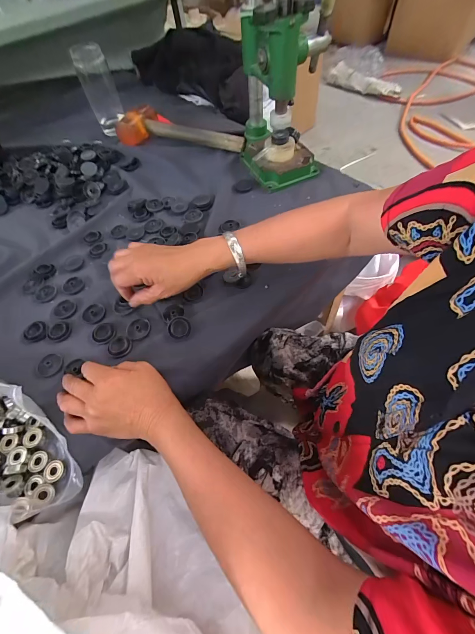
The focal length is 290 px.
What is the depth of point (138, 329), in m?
0.412
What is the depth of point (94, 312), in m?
0.431
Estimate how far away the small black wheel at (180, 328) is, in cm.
39.9
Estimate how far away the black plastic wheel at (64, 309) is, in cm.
44.5
